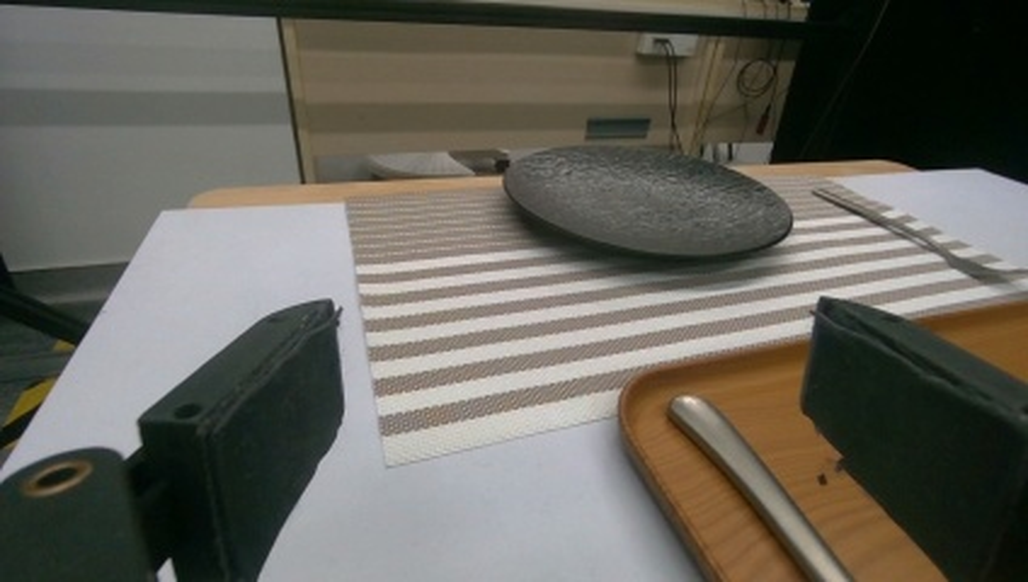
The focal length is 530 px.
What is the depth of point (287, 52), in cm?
120.4
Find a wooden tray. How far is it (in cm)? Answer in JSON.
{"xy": [750, 381], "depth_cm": 23.9}
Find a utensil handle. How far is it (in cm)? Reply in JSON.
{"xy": [697, 418], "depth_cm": 20.9}
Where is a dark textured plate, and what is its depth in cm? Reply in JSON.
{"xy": [648, 200], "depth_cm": 40.7}
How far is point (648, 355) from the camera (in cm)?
25.4
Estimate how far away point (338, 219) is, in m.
0.362
